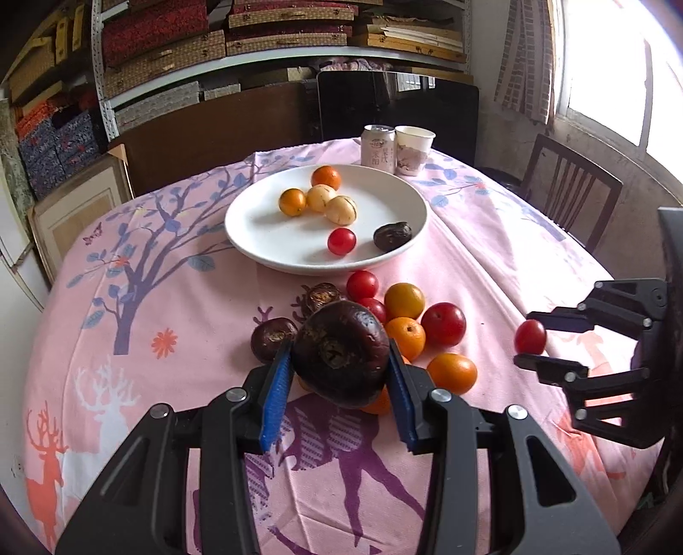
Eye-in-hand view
Question: Do you think point (445, 337) or point (226, 105) is closer to the camera?
Answer: point (445, 337)

Question: Where along the depth axis is point (428, 292), counting from the camera?
Answer: 0.257 m

Question: Camera-to-point (140, 246) range?
Answer: 0.321 m

Question: How far does point (140, 246) sit from point (445, 337)?
Answer: 0.424 m

Question: Any idea how far point (157, 165) is from point (428, 292)?
Answer: 1.143 m

Question: Point (338, 375) vs point (157, 165): is the first one farther from the camera? Reply YES or NO.
Answer: NO

